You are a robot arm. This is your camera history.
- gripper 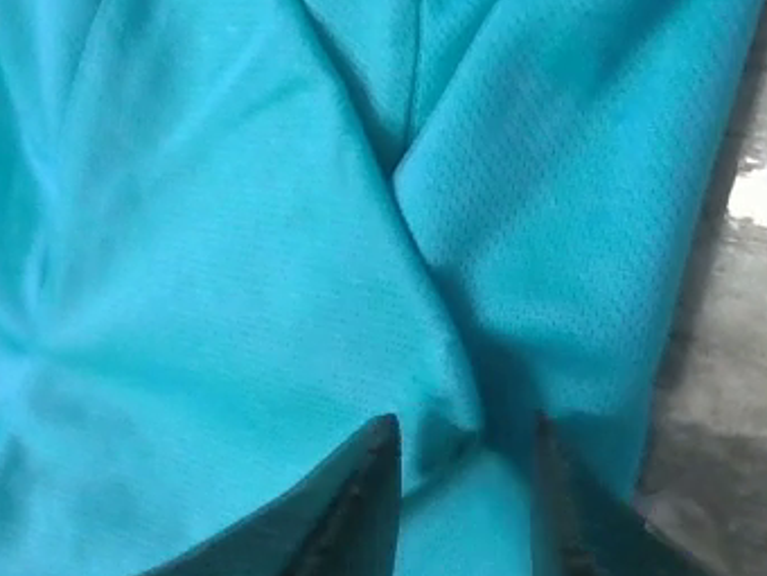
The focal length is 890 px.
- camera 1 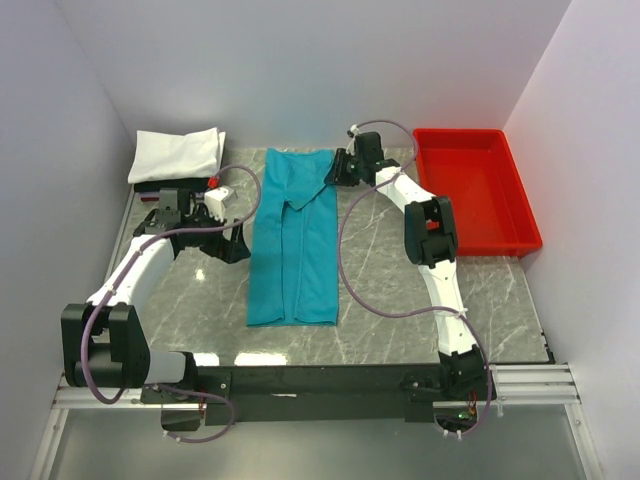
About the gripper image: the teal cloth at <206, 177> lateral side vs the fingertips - Left
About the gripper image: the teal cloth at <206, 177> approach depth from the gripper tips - 7 centimeters
